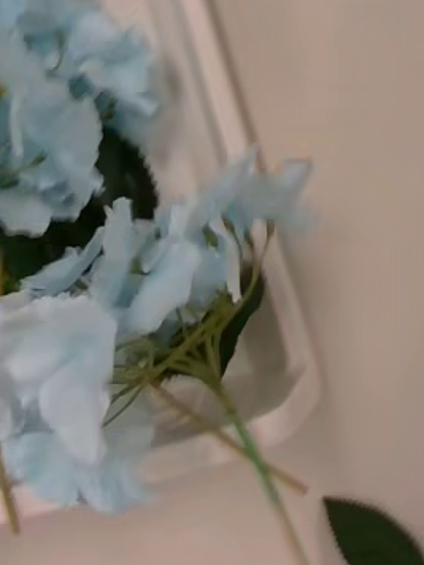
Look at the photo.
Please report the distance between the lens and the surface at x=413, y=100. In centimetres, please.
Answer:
41.7 cm
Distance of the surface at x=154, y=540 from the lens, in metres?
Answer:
0.401 m
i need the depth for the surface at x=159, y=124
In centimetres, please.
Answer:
40.5 cm
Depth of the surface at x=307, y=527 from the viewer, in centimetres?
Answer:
40.0 cm
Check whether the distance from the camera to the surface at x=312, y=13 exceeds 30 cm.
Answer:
yes
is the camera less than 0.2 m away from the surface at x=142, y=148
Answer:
no
